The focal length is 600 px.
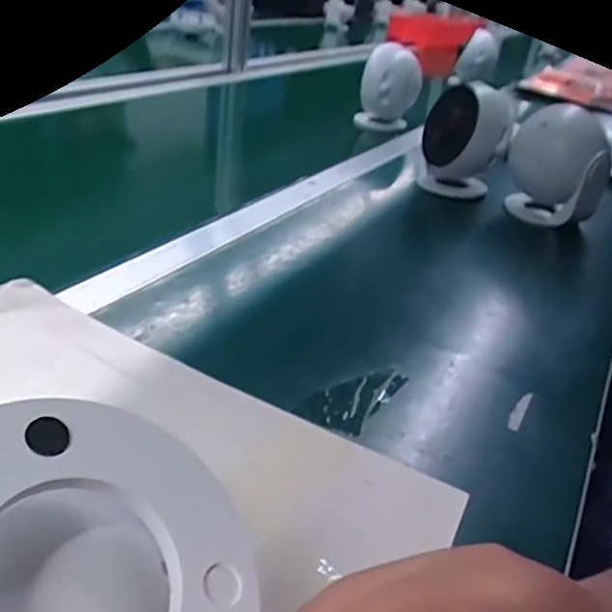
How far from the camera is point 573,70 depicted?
1.92 metres

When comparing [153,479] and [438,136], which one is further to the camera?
[438,136]

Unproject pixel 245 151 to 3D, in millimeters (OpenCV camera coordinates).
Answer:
(-130, -333, 1289)

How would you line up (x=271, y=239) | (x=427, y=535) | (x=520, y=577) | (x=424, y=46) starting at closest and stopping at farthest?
(x=520, y=577), (x=427, y=535), (x=271, y=239), (x=424, y=46)

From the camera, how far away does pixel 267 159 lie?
49.24 inches

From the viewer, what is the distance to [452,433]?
0.38 metres

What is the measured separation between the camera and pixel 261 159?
4.157ft

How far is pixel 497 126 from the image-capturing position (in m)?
0.70

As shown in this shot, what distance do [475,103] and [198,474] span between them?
0.64 metres

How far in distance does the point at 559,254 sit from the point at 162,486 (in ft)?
2.03

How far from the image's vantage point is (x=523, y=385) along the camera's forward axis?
442 mm

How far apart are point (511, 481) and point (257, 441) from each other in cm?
15.2

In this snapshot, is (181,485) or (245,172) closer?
(181,485)

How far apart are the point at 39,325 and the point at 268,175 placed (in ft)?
3.02

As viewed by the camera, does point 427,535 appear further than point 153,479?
Yes

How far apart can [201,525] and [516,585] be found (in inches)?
3.14

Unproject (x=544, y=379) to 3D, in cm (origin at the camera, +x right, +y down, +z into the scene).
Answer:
(17.9, 5.5, 44.9)

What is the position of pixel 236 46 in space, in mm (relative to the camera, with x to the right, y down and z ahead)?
(-137, -508, 1177)

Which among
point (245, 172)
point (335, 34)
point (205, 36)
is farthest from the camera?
point (335, 34)

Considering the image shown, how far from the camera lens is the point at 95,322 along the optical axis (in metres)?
0.42

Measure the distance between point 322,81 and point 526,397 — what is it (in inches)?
31.38

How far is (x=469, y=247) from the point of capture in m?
0.75

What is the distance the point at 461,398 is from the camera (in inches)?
16.38
